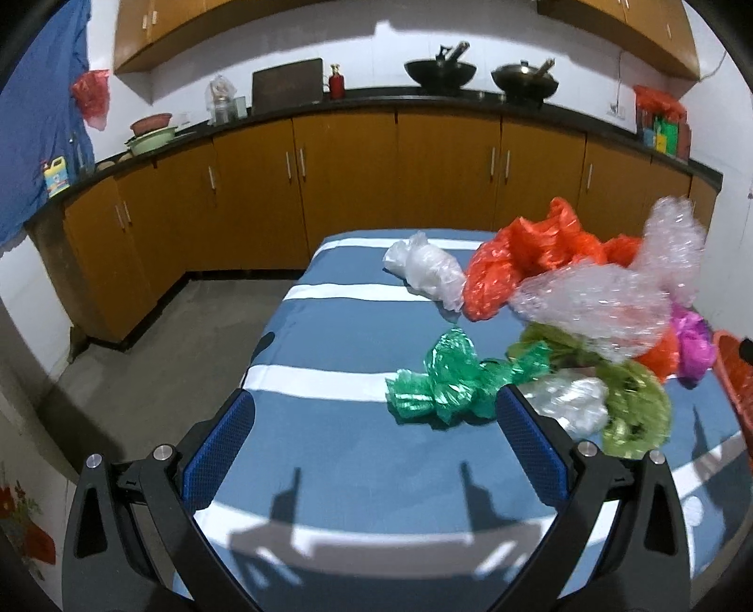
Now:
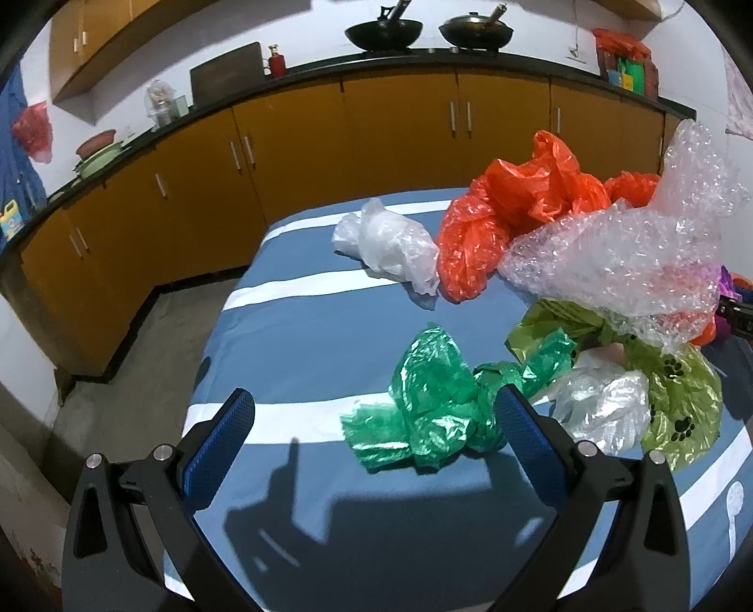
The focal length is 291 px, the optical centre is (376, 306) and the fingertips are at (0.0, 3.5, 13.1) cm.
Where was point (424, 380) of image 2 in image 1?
[446, 361]
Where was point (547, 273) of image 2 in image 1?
[543, 306]
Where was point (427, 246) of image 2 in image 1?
[458, 275]
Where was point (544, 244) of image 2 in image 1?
[545, 285]
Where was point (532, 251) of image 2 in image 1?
[535, 290]
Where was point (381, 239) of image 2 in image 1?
[425, 265]
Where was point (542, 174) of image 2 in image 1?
[551, 232]
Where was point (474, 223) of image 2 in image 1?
[495, 264]
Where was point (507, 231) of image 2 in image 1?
[520, 273]
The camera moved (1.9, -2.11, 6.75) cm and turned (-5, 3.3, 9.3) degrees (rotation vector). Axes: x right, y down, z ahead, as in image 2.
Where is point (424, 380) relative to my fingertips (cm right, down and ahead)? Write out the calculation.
In image 1: (446, 361)
Lens distortion: small
With the camera's turn undone = (446, 361) rotated by (5, -3.3, -9.3) degrees = (434, 324)
Disparity in y = 324 − 380 = -56 px
Pixels from centre = 324 − 306 = 18 px
Depth = (focal length × move down − pixels from centre × move ahead) ÷ disparity = (291 × (-2.11) − 18 × 6.75) ÷ (-56) = (-614.01 − 121.5) ÷ (-56) = -735.51 ÷ (-56) = 13.1 cm
Right of the camera = (x − centre x) × depth ÷ focal length = (424 − 376) × 13.1 ÷ 291 = 2.2 cm
Down from the camera = (y − centre y) × depth ÷ focal length = (380 − 306) × 13.1 ÷ 291 = 3.3 cm
From the fingertips = (right, down, depth) − fingertips = (2.2, 3.3, 13.1) − (0.0, 3.5, 13.1) = (2.2, -0.2, 0.0) cm
Between the fingers? maybe
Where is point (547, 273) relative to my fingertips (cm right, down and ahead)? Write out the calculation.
In image 1: (543, 306)
Lens distortion: too large to triangulate
Depth by eye ≈ 15.5 cm
Right of the camera ≈ 10.5 cm
Down from the camera ≈ -2.0 cm
From the fingertips = (right, down, depth) − fingertips = (10.5, -2.0, 15.5) − (0.0, 3.5, 13.1) = (10.5, -5.5, 2.4) cm
Between the fingers? no
